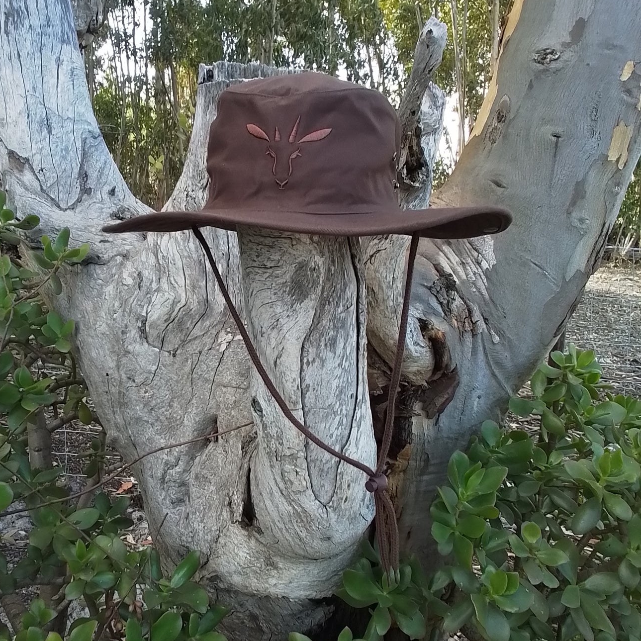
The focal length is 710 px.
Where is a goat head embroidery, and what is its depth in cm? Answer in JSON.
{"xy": [292, 144], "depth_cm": 59.6}
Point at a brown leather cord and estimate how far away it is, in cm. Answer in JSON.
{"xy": [373, 474], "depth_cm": 65.1}
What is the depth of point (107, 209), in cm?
91.4
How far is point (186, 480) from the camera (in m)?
0.814
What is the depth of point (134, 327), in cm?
80.5
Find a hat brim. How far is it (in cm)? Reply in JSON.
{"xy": [335, 221], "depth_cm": 57.1}
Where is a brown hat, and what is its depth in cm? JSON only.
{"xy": [315, 192], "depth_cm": 58.9}
